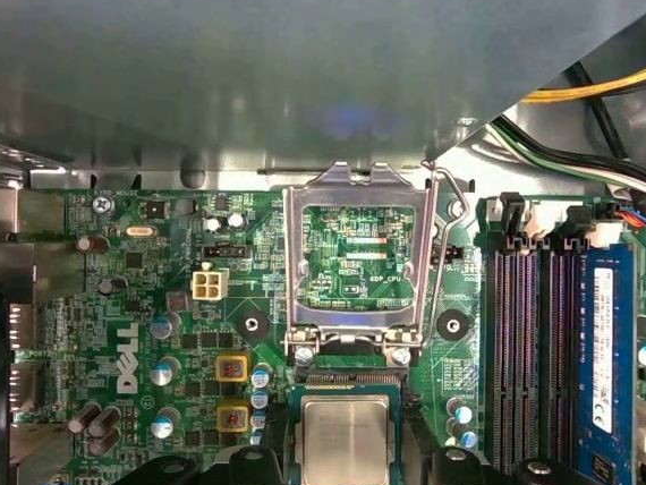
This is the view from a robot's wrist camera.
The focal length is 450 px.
Operator: What distance is the cpu from the camera at in inches? Return JSON.
Robot: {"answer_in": 5.9}
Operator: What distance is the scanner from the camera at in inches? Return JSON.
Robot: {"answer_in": null}
